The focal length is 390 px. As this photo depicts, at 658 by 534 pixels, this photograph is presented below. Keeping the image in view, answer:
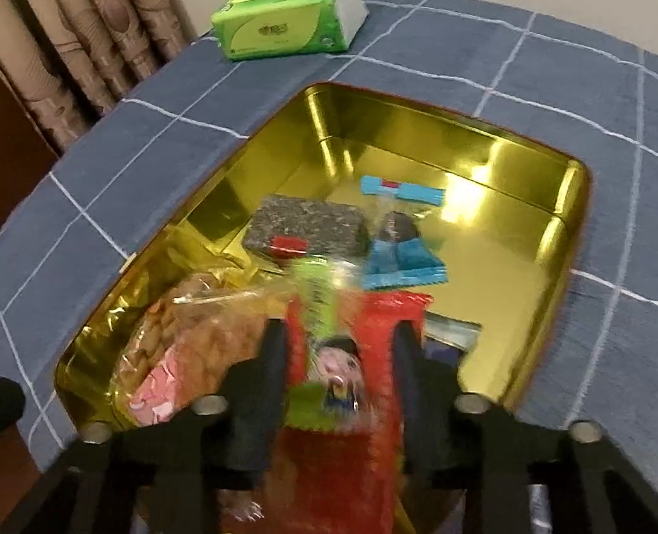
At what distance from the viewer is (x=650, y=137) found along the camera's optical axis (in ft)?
0.66

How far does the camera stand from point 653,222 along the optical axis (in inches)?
6.87

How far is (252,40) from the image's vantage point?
0.33 m

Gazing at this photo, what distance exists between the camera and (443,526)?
0.441 feet

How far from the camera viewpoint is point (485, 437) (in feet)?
0.22

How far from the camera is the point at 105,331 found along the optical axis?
0.17 metres

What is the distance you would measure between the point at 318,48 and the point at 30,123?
0.67 m

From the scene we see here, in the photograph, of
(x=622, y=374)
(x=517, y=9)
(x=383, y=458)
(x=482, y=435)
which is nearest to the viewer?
(x=482, y=435)

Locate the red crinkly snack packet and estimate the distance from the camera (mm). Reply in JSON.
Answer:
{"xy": [341, 466], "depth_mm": 108}

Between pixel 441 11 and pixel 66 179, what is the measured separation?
0.43m

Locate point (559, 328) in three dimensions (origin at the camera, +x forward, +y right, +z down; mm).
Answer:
(165, 112, 33)

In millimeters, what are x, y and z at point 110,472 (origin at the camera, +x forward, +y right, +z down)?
(59, -42, 41)

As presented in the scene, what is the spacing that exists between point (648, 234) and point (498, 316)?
114 millimetres

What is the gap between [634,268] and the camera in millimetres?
166

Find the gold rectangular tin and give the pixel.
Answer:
(571, 239)

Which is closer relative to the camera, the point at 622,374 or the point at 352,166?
the point at 622,374

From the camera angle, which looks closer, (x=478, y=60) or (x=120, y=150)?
(x=478, y=60)

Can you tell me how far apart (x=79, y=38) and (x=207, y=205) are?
701mm

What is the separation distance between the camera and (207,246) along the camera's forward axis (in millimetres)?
214
